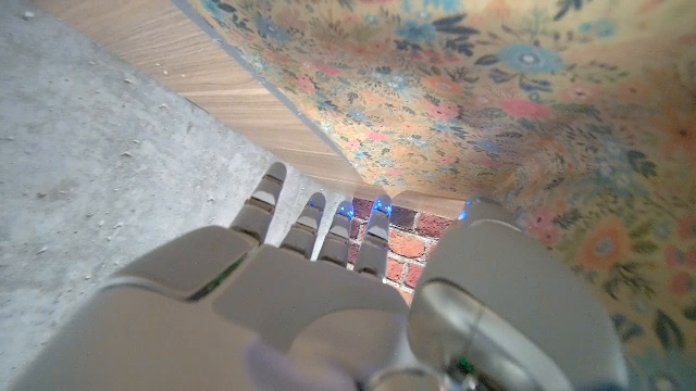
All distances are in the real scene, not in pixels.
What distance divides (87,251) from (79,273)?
28mm

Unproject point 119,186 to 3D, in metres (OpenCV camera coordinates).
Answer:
(-0.342, -0.024, 0.354)

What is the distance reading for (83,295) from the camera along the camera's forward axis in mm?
342

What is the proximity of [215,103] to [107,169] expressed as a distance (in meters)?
0.171

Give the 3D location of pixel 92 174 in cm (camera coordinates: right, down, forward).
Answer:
(-35.4, -3.8, 33.0)

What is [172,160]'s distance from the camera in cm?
40.7

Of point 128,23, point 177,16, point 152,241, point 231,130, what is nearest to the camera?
point 177,16

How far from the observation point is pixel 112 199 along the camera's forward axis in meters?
0.351

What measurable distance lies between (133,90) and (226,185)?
197 mm

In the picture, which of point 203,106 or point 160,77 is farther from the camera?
point 203,106

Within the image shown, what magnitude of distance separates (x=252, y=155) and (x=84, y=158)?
261 mm

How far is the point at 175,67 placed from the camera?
306 mm

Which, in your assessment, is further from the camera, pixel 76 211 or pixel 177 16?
pixel 76 211

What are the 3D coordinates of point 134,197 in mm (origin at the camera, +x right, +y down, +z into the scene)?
(-336, -10, 372)

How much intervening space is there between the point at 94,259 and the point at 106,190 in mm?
92

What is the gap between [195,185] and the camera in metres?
0.446

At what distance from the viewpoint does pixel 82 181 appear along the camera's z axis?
1.058 feet

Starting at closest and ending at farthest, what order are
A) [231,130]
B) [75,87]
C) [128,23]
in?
1. [128,23]
2. [75,87]
3. [231,130]

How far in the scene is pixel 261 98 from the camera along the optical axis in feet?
1.031

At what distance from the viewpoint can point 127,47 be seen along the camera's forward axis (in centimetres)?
29.2

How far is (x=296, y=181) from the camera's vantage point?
2.214 feet

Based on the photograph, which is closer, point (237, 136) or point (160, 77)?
point (160, 77)

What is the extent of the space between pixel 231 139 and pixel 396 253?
49.7 centimetres
